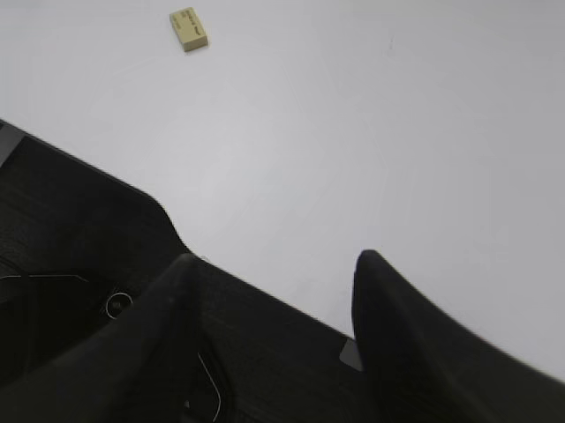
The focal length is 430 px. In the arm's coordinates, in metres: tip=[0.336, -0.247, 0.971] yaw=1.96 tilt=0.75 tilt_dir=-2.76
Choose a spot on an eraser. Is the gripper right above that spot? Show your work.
Eraser: at (187, 25)
Spot straight below the gripper: (272, 332)
Offset right in the image ≈ -0.069 m
Offset up in the image ≈ 0.230 m
Image right, in the arm's axes = (cos(yaw), sin(yaw)) = (cos(1.96), sin(1.96)) = (-0.379, 0.925)
Image up, in the arm's axes = (-sin(yaw), cos(yaw)) = (-0.925, -0.379)
Move = offset right × image right + offset up × image up = -0.069 × (-0.379, 0.925) + 0.230 × (-0.925, -0.379) = (-0.187, -0.151) m
Target = tip + move = (0.336, -0.247) + (-0.187, -0.151) = (0.149, -0.398) m
Length of the move = √((-0.187)² + (-0.151)²) = 0.240 m
Lined up (within 0.02 m)? 0.240 ≥ 0.02, so no
